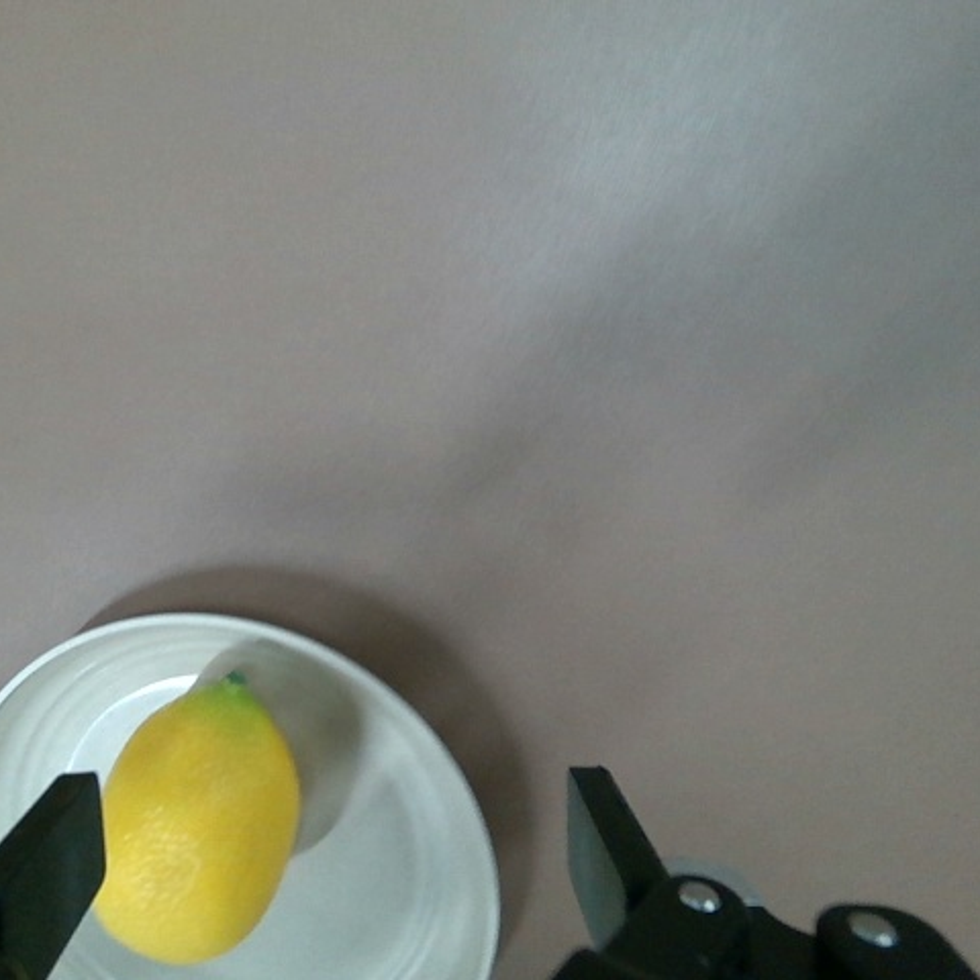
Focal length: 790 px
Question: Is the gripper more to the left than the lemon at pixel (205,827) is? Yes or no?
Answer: no

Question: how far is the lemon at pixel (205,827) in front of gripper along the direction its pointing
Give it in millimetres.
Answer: 56 millimetres or so.

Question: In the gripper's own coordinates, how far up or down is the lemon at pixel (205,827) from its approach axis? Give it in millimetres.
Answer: Move 42 millimetres down.

